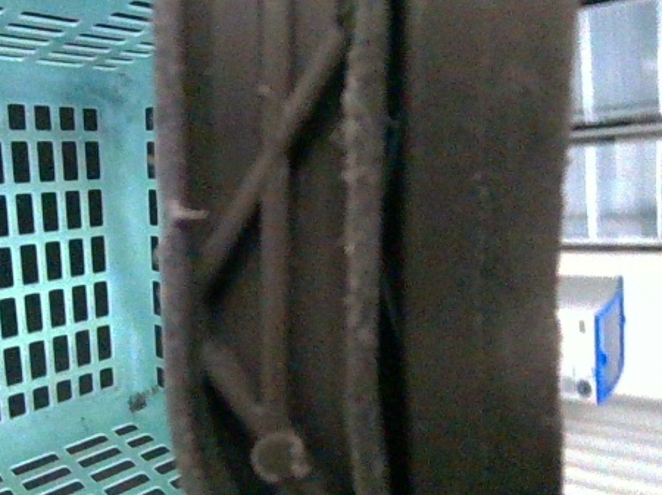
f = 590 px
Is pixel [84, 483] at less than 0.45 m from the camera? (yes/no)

yes

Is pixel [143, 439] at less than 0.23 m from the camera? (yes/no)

no

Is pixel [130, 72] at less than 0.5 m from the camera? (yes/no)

yes

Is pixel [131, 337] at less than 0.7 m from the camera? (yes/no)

yes

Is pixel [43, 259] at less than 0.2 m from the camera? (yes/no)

no

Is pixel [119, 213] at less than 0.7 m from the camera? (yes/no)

yes

